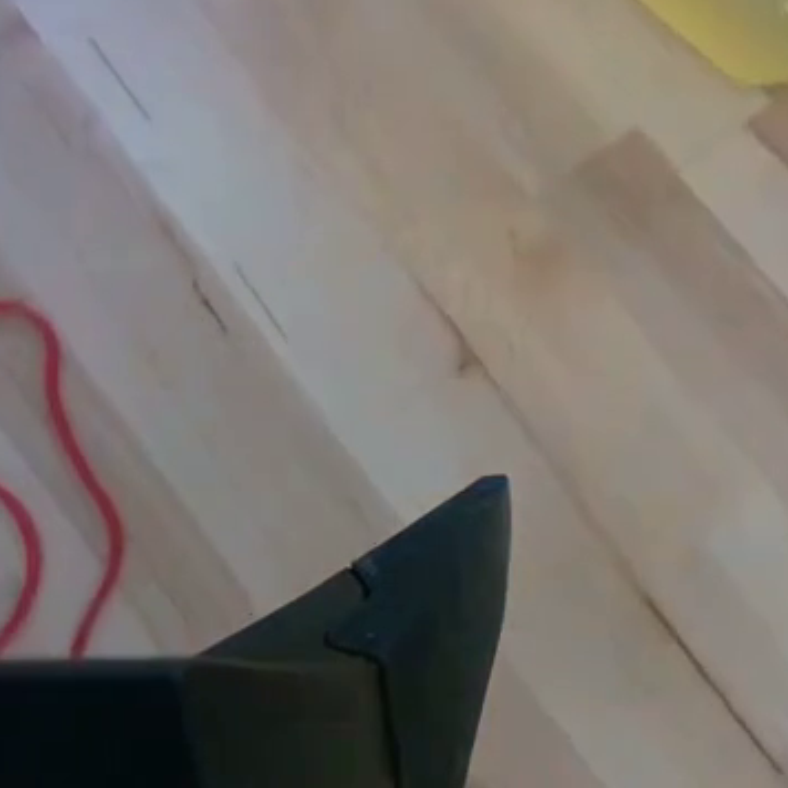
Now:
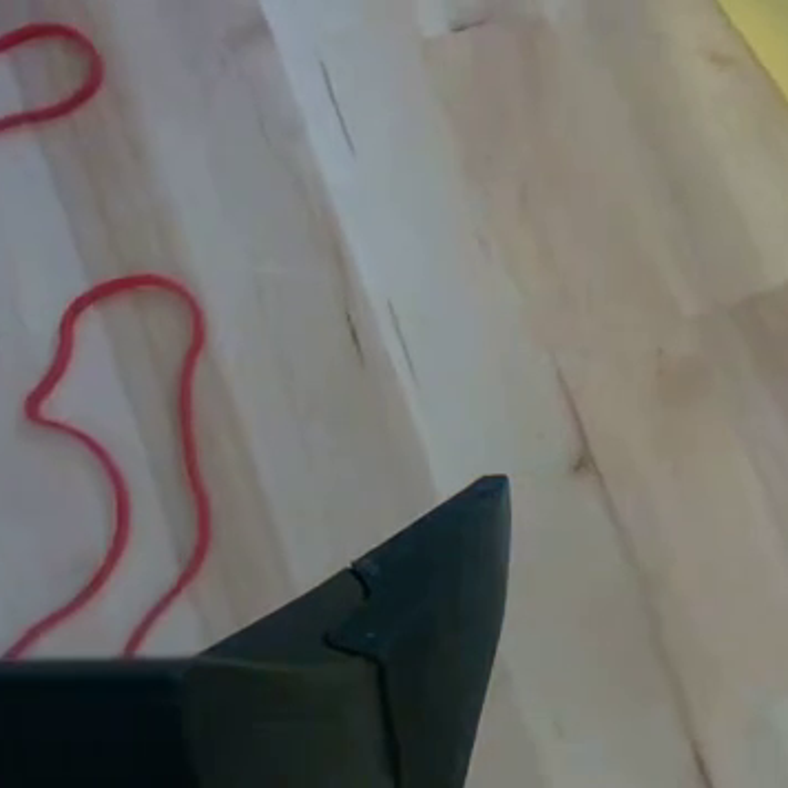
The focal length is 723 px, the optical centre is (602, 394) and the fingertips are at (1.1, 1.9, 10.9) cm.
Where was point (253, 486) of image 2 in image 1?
[152, 475]
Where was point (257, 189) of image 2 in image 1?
[67, 189]
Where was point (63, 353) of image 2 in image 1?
out of view
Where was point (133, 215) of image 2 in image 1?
out of view
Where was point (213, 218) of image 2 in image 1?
[30, 229]
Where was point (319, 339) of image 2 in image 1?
[175, 318]
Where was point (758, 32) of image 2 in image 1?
out of view
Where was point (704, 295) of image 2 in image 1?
[545, 167]
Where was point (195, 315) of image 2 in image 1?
[43, 329]
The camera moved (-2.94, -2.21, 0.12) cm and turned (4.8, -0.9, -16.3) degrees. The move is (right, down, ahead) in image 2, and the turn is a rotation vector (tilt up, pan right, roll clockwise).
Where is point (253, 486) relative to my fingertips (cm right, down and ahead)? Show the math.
Same point in image 1: (152, 475)
Lens distortion: small
With the camera's turn undone = (152, 475) rotated by (-4.8, 0.9, 16.3) degrees = (152, 407)
Disparity in x = 152 − 253 = -101 px
Pixels from centre = 152 − 602 = -450 px
Depth = (focal length × move right − pixels from centre × move ahead) ÷ disparity = (723 × (-2.94) − (-450) × 0.12) ÷ (-101) = (-2125.62 − (-54)) ÷ (-101) = -2071.62 ÷ (-101) = 20.5 cm
Right of the camera = (x − centre x) × depth ÷ focal length = (253 − 602) × 20.5 ÷ 723 = -9.9 cm
Down from the camera = (y − centre y) × depth ÷ focal length = (486 − 394) × 20.5 ÷ 723 = 2.6 cm
From the fingertips = (right, down, depth) − fingertips = (-9.9, 2.6, 20.5) − (1.1, 1.9, 10.9) = (-11.0, 0.7, 9.6) cm
Between the fingers? no
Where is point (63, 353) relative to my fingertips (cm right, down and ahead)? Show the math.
Same point in image 1: out of view, so can't triangulate
Estimated depth ≈ 19.6 cm
Right of the camera ≈ -14.9 cm
Down from the camera ≈ -1.1 cm
From the fingertips = (right, down, depth) − fingertips = (-14.9, -1.1, 19.6) − (1.1, 1.9, 10.9) = (-16.0, -3.0, 8.7) cm
Between the fingers? no
